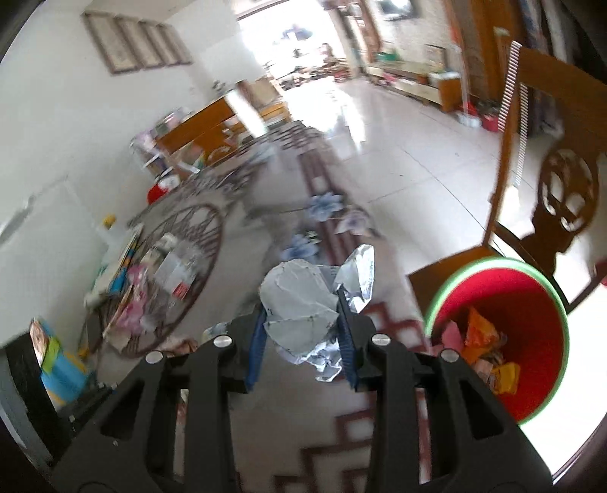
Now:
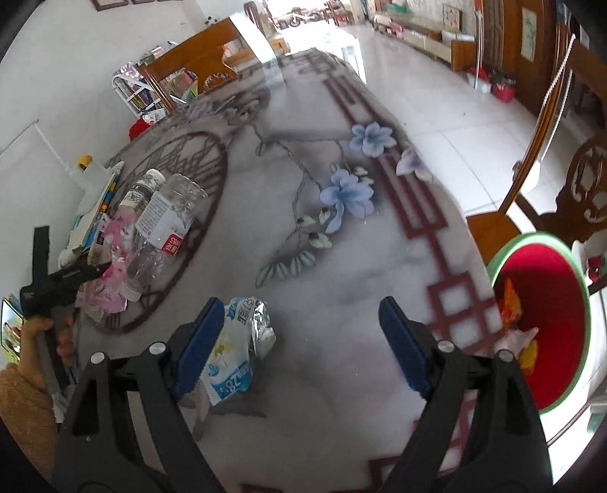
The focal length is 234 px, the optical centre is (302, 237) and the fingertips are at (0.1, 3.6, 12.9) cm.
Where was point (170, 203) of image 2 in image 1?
[180, 260]
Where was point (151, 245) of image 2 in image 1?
[165, 291]
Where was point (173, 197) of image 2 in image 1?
[183, 256]
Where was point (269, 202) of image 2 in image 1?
[248, 261]
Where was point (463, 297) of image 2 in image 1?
[378, 320]
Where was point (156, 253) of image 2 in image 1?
[168, 297]
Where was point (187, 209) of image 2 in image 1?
[192, 265]
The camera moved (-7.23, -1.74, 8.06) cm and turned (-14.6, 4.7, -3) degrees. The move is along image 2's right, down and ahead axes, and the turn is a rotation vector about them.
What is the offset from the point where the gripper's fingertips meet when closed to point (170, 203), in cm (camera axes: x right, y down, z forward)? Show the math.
In image 1: (180, 260)
Lens distortion: too large to triangulate
Depth: about 23.1 cm
Right of the camera: about -14.8 cm
Down from the camera: about -3.9 cm
Offset = (right, down, depth) - fingertips = (-14.8, -3.9, 23.1) - (0.1, 3.6, 12.9) = (-14.9, -7.5, 10.2) cm
Between the fingers? no
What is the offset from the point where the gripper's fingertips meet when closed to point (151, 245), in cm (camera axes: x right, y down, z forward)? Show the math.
In image 1: (165, 291)
Lens distortion: too large to triangulate
Depth: about 22.7 cm
Right of the camera: about -17.2 cm
Down from the camera: about 0.9 cm
Offset = (right, down, depth) - fingertips = (-17.2, 0.9, 22.7) - (0.1, 3.6, 12.9) = (-17.3, -2.7, 9.8) cm
Between the fingers? no
